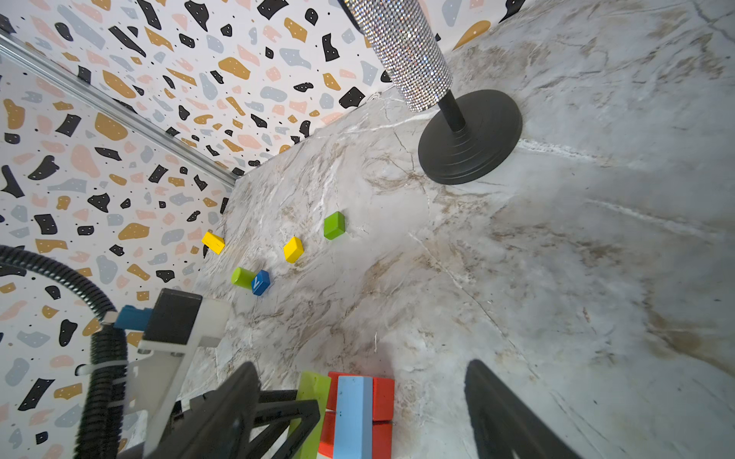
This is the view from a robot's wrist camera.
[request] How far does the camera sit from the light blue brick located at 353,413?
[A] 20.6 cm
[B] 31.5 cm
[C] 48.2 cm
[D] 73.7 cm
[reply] A
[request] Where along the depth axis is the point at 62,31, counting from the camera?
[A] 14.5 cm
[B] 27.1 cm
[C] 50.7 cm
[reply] C
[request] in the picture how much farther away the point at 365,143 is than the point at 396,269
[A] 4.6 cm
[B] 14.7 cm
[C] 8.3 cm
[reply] B
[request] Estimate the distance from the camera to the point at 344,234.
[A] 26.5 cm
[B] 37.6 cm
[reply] B
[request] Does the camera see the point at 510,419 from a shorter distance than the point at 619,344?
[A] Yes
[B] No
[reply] A
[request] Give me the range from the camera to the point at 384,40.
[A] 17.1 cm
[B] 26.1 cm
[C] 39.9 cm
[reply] A
